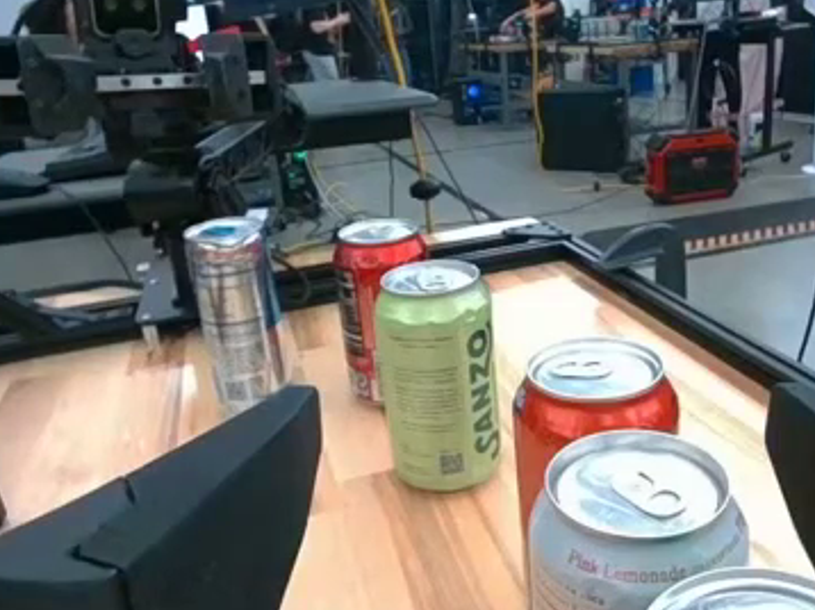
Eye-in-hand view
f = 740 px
Prompt: Estimate the pale can located at (431, 315)'s real width, not how big it looks in the image. [millimetres]
Response: ~63 millimetres

Prompt: Which is further off, the red can located at (381, 244) or the pale can located at (431, 315)?
Response: the red can

Prompt: Give me a length estimate for the pale can located at (431, 315). [millimetres]
Response: ~128 millimetres

